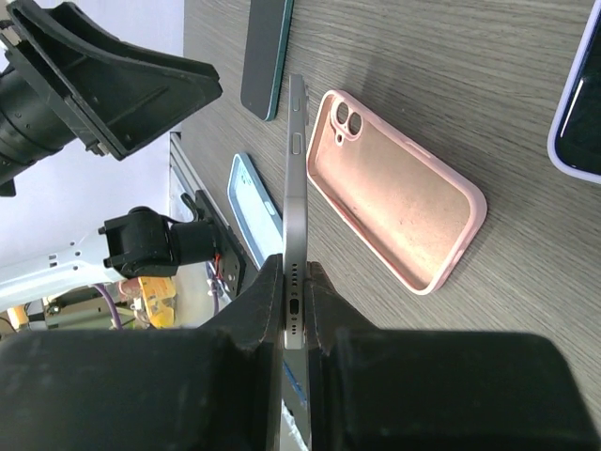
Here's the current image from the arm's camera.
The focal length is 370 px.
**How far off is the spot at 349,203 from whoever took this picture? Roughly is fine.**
0.28 metres

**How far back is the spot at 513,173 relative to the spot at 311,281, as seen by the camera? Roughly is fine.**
0.06 metres

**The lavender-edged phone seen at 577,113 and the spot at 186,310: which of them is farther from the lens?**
the spot at 186,310

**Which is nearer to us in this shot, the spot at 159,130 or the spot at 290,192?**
the spot at 290,192

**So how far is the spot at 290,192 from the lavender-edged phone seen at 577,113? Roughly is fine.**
0.11 metres

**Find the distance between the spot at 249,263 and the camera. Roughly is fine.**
0.48 metres

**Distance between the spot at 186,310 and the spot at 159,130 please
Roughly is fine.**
0.66 metres

